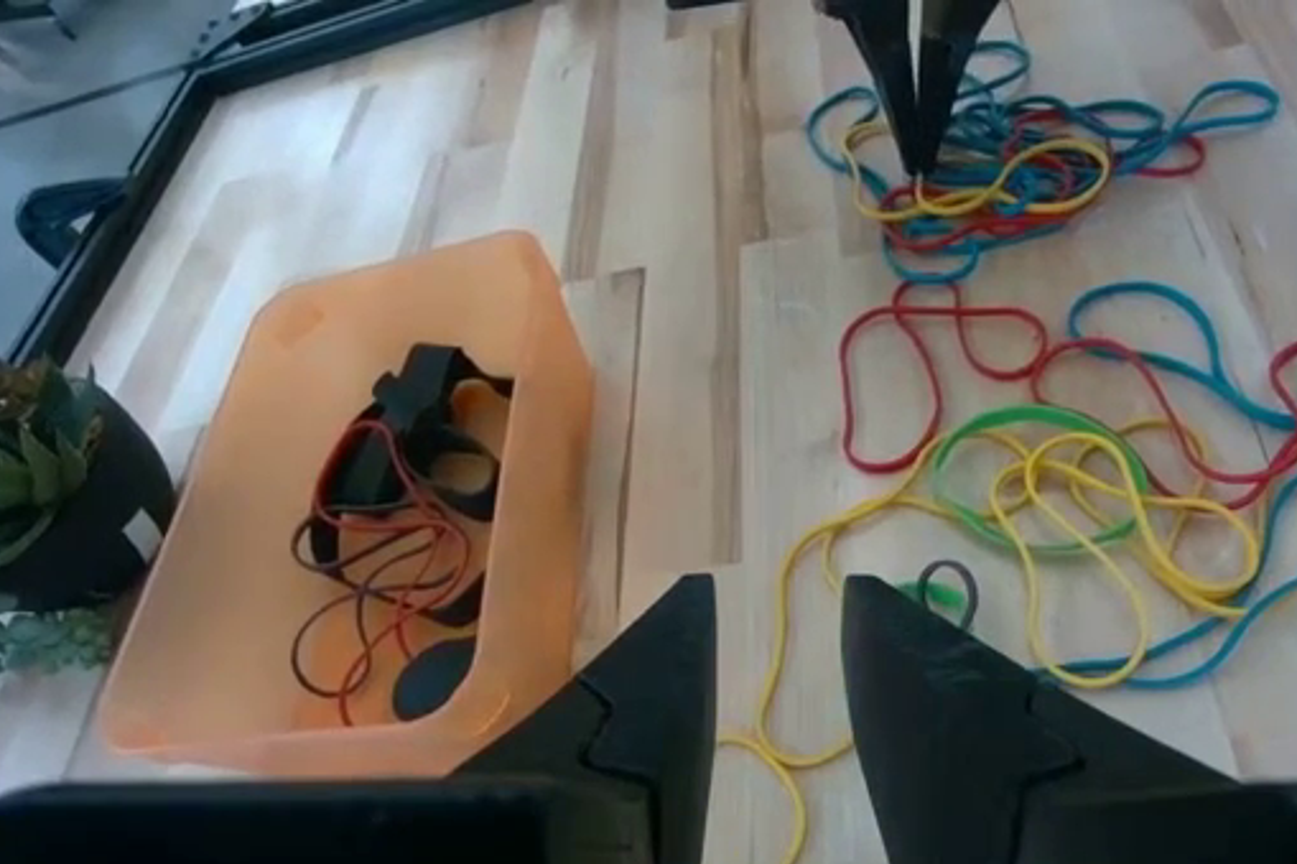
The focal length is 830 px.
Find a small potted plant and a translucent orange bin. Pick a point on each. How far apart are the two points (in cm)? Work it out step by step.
Small potted plant: pixel (26, 482), depth ~ 29.5 cm
Translucent orange bin: pixel (207, 704), depth ~ 27.1 cm
Offset in the image plane ~ 10.9 cm
Depth offset = 29.5 - 27.1 = 2.4 cm
Straight-line distance = sqrt(offset in the image plane**2 + depth offset**2) = sqrt(10.9**2 + 2.4**2) = 11.2 cm
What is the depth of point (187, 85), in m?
0.59
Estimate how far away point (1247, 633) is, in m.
0.23
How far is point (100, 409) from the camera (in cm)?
33.0
